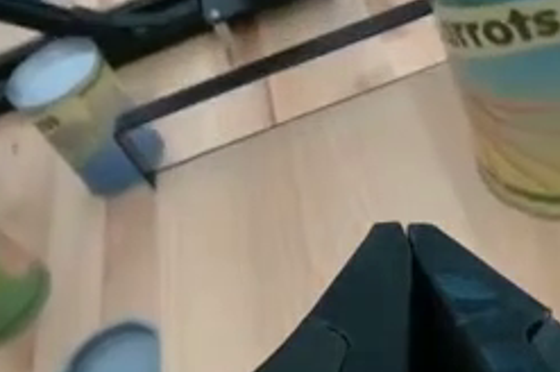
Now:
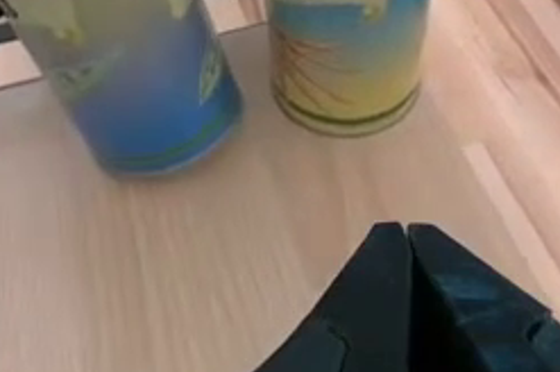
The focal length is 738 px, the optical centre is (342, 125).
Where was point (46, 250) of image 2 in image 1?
[228, 325]
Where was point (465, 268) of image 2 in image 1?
on the gripper
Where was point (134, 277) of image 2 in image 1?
hidden
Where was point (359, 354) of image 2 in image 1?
on the gripper
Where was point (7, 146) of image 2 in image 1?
[194, 215]
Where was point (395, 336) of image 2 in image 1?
on the gripper
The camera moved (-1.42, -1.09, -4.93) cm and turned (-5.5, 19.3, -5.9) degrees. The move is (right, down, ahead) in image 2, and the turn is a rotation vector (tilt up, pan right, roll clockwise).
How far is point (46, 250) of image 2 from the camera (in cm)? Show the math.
In image 1: (228, 325)
Lens distortion: small
Without the rotation = (228, 325) rotated by (5.5, -19.3, 5.9) degrees = (-65, 242)
Shift in x = -65 − 46 = -111 px
Pixels from centre = -65 − 342 = -407 px
Depth = (focal length × move right − pixels from centre × move ahead) / shift = (738 × (-1.42) − (-407) × (-4.93)) / (-111) = (-1047.96 − 2006.51) / (-111) = -3054.47 / (-111) = 27.5 cm
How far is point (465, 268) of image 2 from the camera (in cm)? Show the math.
In image 1: it moves with the camera, so can't triangulate
Estimated depth ≈ 8.9 cm
